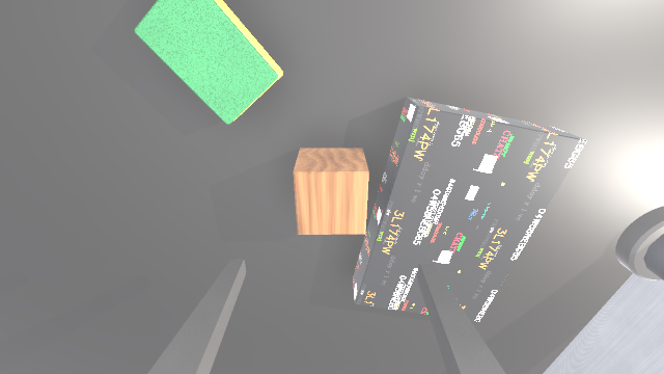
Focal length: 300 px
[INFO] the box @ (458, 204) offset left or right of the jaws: Right 11.2 centimeters.
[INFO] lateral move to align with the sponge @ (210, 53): Left 9.1 centimeters.
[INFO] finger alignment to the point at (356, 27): Right 1.8 centimeters; up 11.9 centimeters.
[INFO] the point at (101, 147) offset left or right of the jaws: Left 22.4 centimeters.
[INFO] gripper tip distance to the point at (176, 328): 34.7 centimeters.
